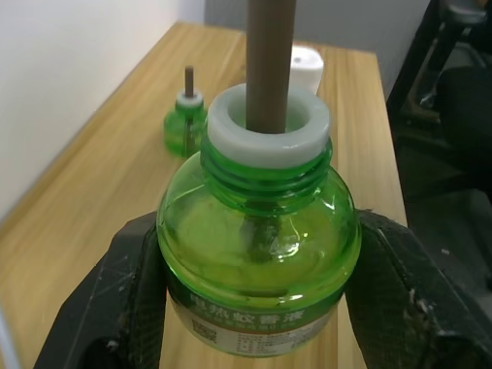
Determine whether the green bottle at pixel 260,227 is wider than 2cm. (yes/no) yes
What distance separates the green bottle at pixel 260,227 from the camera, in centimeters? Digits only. 6.9
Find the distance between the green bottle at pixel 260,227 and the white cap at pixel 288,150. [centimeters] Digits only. 1.6
